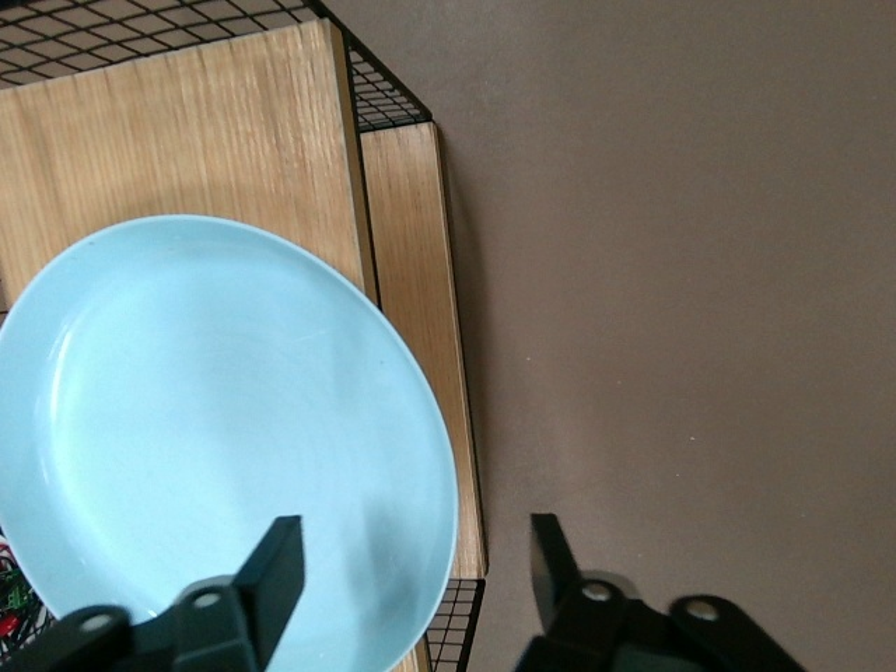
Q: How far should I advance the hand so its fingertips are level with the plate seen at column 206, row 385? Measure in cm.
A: In the pointing direction, the distance still to close between the jaws and the plate seen at column 206, row 385 is 3 cm.
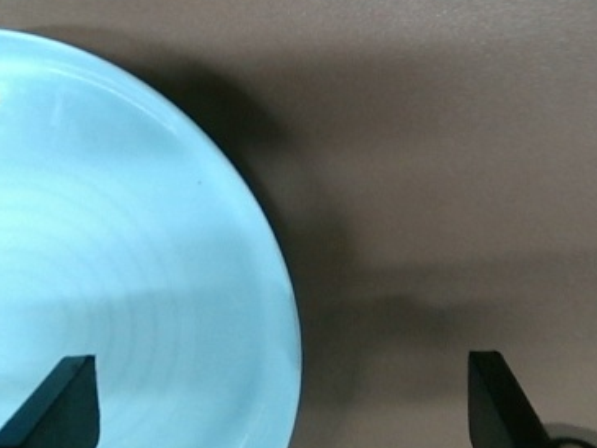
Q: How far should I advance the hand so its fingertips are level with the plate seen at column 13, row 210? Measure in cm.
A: In the pointing direction, the distance still to close between the jaws and the plate seen at column 13, row 210 is 4 cm.
